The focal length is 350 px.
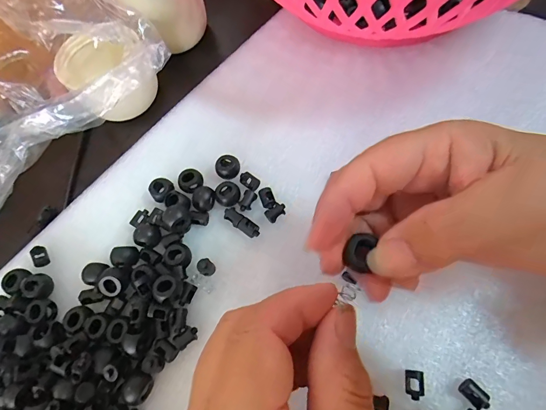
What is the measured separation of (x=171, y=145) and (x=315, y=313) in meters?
0.194

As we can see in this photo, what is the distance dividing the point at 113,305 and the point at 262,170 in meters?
0.137

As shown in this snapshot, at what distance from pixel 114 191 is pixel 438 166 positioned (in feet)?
0.737

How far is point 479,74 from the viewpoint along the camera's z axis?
10.49 inches

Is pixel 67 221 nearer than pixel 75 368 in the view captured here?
No

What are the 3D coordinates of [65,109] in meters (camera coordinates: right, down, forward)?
(-0.139, -0.064, 0.233)

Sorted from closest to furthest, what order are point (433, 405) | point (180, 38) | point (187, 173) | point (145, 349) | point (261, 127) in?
point (433, 405), point (145, 349), point (187, 173), point (261, 127), point (180, 38)

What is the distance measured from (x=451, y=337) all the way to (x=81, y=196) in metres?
0.273

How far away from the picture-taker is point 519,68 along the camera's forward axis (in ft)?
0.862

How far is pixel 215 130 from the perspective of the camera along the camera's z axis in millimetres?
274

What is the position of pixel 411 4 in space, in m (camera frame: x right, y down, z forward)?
(0.083, -0.120, 0.207)

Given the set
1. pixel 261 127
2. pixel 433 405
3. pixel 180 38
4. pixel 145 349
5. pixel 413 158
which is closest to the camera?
pixel 413 158

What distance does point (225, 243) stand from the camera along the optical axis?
239 millimetres

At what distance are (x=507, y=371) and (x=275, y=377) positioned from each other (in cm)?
16.4

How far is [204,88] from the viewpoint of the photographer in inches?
11.59

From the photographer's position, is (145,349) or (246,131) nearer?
(145,349)

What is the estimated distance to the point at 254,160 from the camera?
26.1 centimetres

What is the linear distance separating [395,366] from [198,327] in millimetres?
121

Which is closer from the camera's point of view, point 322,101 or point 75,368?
point 75,368

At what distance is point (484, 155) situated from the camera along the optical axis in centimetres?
13.7

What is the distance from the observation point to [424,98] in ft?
0.896

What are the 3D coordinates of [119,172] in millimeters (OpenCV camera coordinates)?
(-119, -25, 270)

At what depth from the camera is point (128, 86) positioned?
0.228 metres
